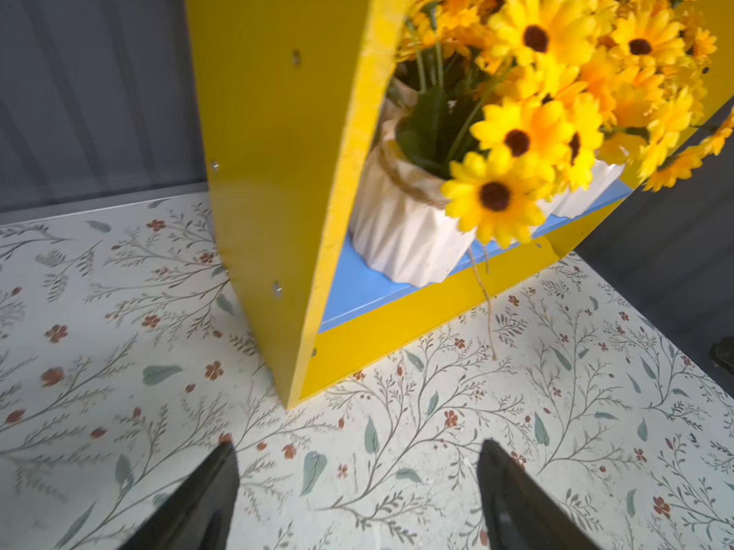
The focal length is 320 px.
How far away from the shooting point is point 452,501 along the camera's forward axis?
293 mm

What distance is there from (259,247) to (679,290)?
67.3 centimetres

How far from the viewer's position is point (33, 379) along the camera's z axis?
255mm

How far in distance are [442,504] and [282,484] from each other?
0.14 m

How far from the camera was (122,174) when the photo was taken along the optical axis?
15.50 inches

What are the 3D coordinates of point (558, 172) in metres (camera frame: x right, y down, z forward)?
(0.081, -0.041, 0.139)

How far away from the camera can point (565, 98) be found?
14.1 centimetres

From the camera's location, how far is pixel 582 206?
1.100ft

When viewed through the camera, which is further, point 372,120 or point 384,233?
point 384,233

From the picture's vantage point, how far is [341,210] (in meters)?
0.13

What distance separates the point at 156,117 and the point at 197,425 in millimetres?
329

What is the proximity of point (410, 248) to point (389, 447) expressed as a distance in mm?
191

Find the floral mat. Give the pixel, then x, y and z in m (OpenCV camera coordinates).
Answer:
(46, 385), at (-0.265, 0.085, 0.255)

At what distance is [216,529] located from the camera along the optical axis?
8.2 centimetres

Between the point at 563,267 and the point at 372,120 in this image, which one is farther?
the point at 563,267

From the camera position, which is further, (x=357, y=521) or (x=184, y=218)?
(x=184, y=218)

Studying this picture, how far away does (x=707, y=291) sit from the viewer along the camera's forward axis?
51.9cm

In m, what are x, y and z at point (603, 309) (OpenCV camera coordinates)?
(0.364, 0.050, 0.511)
